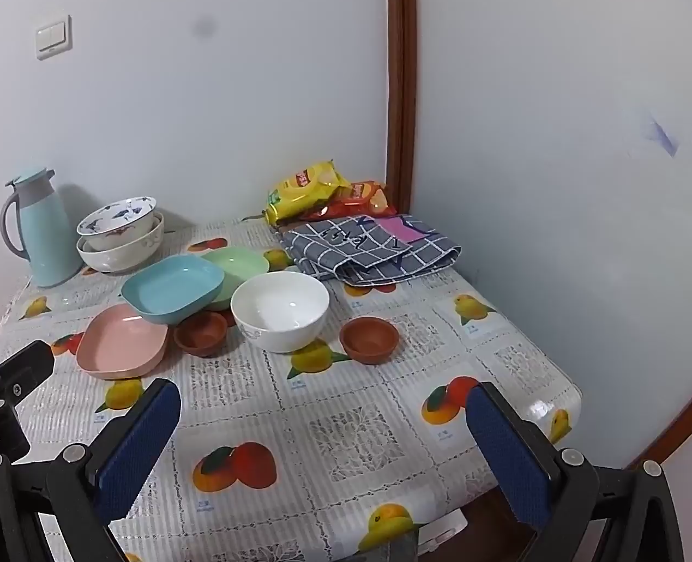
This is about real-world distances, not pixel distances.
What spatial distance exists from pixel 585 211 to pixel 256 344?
1.658ft

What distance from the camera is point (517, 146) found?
1.661 feet

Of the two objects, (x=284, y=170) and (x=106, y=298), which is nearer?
(x=106, y=298)

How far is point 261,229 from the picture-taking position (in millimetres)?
703

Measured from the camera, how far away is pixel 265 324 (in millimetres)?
442

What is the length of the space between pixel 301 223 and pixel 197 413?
47.1cm

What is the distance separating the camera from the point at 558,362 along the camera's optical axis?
503 millimetres

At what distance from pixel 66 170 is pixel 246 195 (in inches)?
17.62

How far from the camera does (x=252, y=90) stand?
639 mm

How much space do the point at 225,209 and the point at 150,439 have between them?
2.447ft

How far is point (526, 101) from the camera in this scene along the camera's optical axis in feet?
1.479

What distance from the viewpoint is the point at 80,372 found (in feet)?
1.126

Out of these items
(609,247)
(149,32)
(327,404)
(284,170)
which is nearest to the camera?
(327,404)

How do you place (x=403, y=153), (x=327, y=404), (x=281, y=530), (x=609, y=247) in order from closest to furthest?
1. (x=281, y=530)
2. (x=327, y=404)
3. (x=609, y=247)
4. (x=403, y=153)

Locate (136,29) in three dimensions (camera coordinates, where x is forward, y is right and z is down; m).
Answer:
(0.446, -0.424, -0.532)

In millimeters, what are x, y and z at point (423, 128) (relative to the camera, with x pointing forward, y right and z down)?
(752, 194, -374)

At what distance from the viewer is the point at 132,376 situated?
341mm

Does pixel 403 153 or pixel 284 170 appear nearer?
pixel 284 170

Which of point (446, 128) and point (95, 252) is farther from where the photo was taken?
point (446, 128)

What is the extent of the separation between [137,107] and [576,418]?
95.4cm

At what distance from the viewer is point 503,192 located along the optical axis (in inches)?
22.48

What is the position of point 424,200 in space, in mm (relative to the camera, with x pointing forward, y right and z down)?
(830, 202, -206)

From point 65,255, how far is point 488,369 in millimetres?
782
